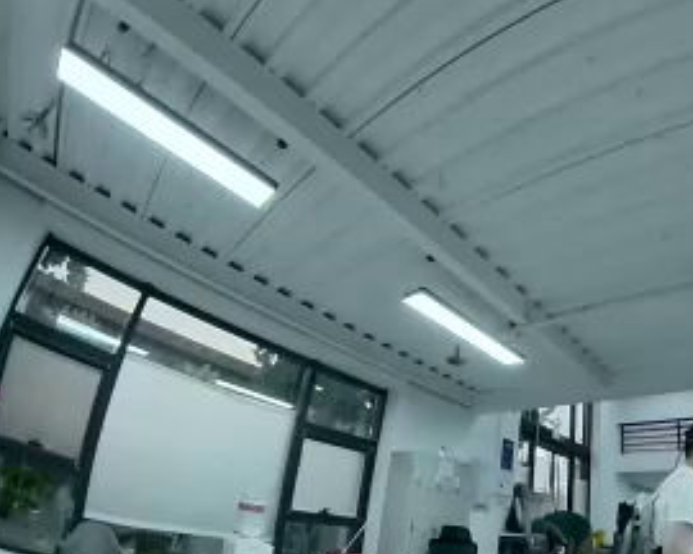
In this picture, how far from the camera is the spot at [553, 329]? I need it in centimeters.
273.4 centimeters

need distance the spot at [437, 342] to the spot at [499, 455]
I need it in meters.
2.196 meters

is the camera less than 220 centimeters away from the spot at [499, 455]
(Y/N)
N

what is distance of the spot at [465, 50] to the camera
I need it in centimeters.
143.5 centimeters

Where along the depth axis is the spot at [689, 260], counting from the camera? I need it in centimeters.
171.7 centimeters

